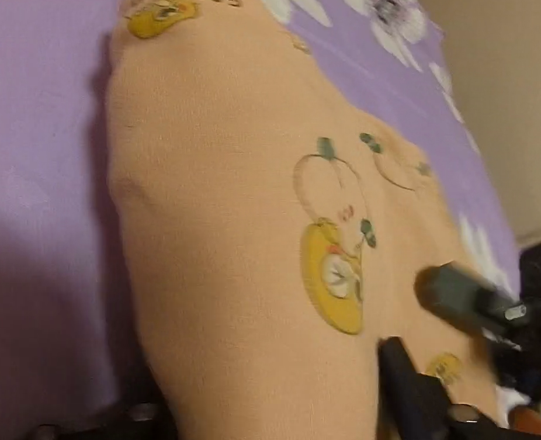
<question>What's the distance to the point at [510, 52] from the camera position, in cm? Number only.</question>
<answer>84.3</answer>
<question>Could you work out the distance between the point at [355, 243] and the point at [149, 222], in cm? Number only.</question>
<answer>5.6</answer>
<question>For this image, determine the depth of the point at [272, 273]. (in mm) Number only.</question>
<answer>76</answer>
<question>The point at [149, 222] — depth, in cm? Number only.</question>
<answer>7.7</answer>
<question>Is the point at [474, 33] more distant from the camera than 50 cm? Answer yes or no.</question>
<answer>Yes.</answer>
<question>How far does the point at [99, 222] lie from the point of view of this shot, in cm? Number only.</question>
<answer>9.7</answer>
